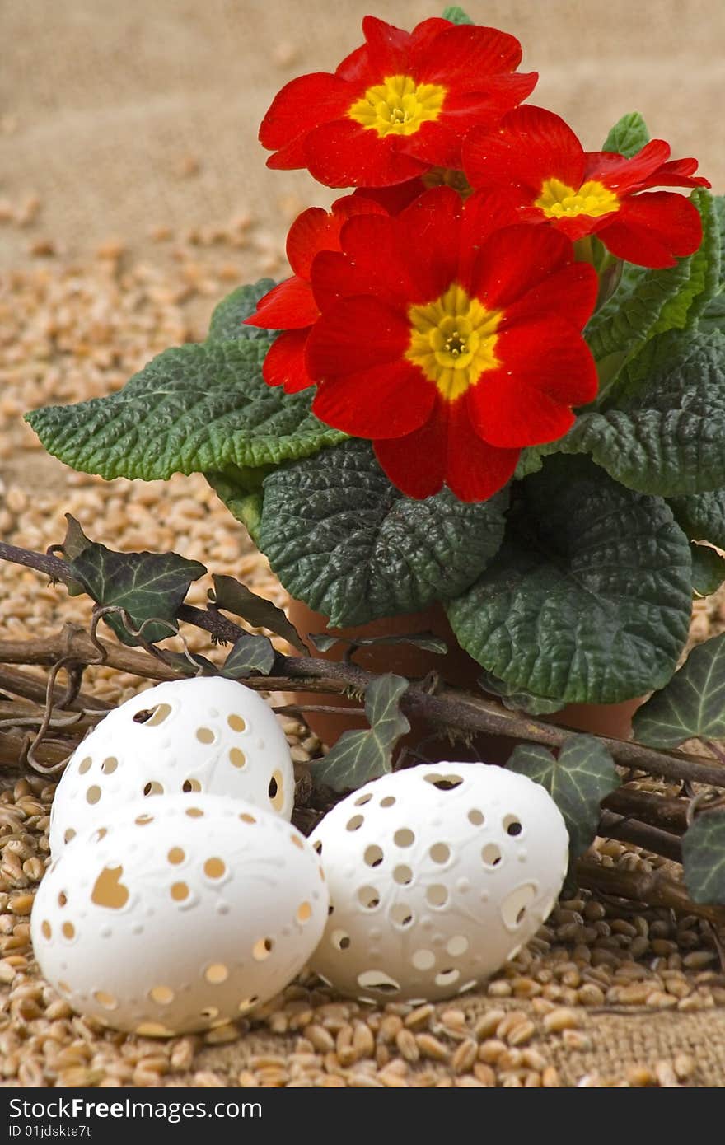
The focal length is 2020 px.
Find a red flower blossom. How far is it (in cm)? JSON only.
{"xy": [451, 340], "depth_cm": 39.4}
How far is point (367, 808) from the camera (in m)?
0.370
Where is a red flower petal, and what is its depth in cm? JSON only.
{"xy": [376, 401], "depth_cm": 38.7}
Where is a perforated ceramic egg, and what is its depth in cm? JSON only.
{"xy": [180, 913], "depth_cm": 34.3}
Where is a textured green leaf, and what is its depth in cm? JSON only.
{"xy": [187, 418], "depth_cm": 43.2}
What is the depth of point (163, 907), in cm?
34.3
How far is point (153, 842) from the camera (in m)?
0.348
